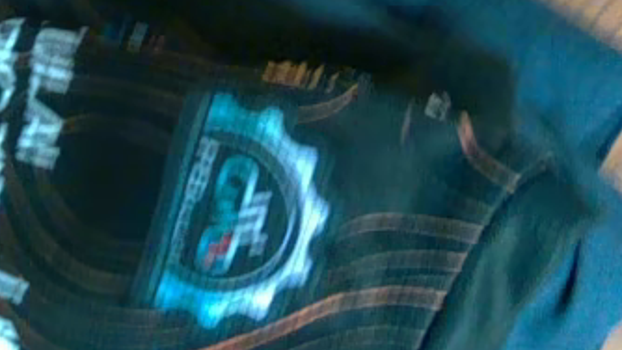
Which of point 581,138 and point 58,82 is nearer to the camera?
point 58,82

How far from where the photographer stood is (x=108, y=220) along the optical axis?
174 mm

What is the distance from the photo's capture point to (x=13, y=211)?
0.576 feet

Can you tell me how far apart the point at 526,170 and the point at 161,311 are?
0.112m

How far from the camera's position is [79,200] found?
0.175m

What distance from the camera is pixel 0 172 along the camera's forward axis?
17.6 cm

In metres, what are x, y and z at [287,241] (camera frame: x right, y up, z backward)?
(-0.007, -0.019, -0.175)

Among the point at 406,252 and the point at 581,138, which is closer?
the point at 406,252

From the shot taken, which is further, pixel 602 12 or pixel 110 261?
pixel 602 12

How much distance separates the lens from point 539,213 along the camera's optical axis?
187 millimetres

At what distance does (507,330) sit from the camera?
19.8cm

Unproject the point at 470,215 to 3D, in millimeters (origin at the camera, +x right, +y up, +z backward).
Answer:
(43, -12, -179)

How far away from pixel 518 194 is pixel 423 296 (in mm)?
39

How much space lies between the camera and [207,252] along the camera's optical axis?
6.84 inches

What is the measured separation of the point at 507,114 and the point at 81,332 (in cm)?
14.5

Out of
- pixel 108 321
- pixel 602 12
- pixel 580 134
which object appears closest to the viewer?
pixel 108 321

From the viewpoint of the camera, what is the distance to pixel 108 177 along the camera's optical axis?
17.5 cm

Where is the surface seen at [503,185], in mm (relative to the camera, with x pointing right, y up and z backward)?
(53, -3, -181)

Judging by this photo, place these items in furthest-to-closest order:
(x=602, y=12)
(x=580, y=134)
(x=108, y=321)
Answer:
(x=602, y=12), (x=580, y=134), (x=108, y=321)

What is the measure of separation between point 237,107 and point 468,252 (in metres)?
0.077

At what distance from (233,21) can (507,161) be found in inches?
3.85

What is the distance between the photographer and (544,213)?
18.8cm

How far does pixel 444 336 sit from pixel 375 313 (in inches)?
0.81
